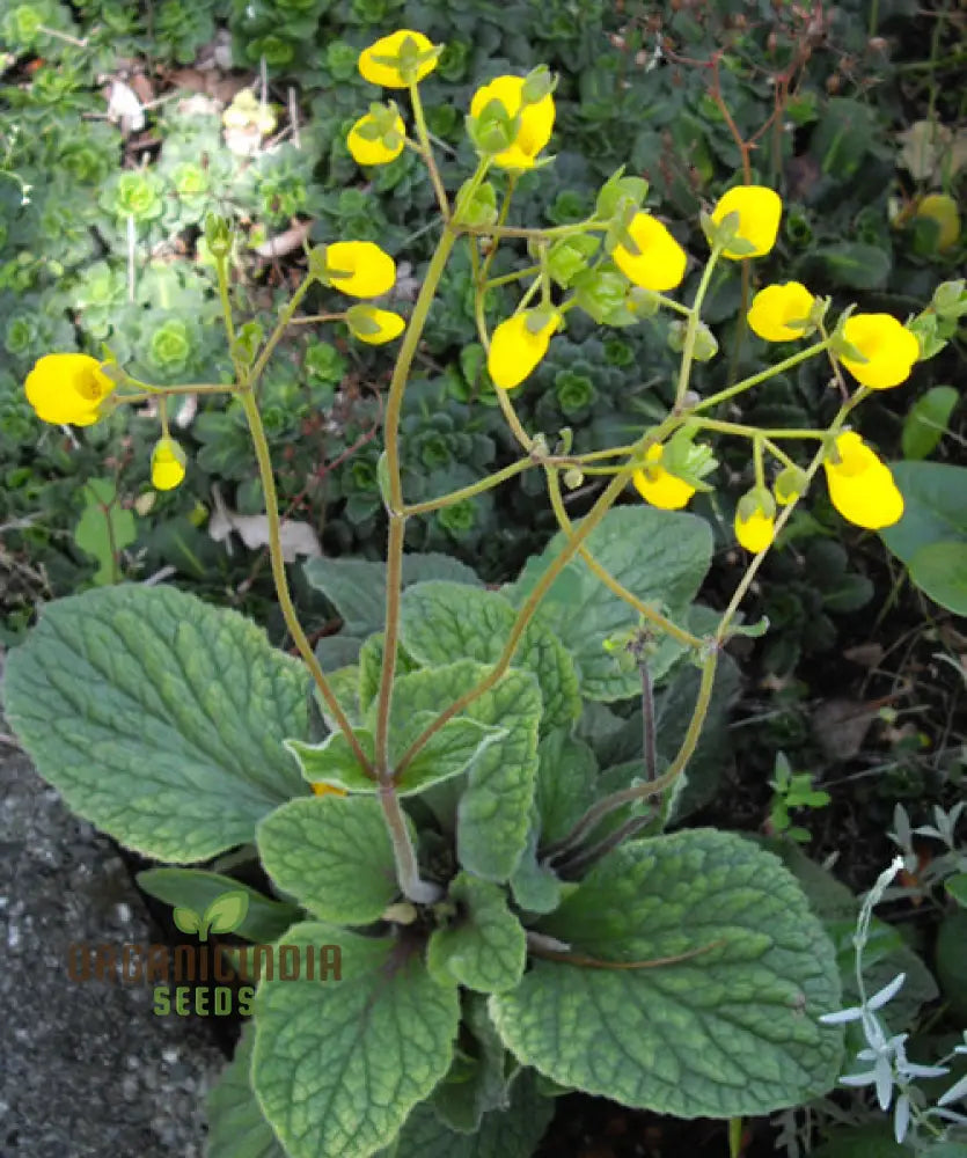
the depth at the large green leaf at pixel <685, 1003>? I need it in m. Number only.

0.459

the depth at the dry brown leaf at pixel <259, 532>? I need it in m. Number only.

0.628

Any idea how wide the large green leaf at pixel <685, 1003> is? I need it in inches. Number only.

2.7

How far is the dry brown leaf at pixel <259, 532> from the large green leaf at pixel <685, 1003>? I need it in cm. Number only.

23.9

